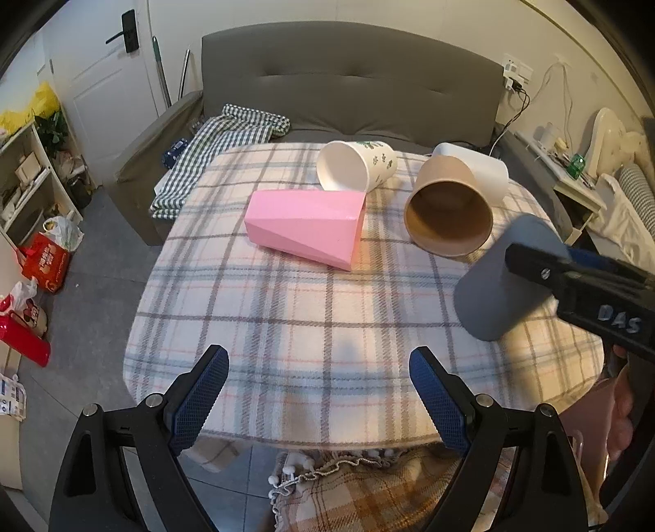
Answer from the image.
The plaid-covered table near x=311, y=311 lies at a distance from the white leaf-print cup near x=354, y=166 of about 15.4 cm.
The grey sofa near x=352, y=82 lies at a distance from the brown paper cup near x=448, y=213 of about 72.4 cm.
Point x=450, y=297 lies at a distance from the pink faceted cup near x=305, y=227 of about 14.6 cm.
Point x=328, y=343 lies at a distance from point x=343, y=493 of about 11.7 cm.
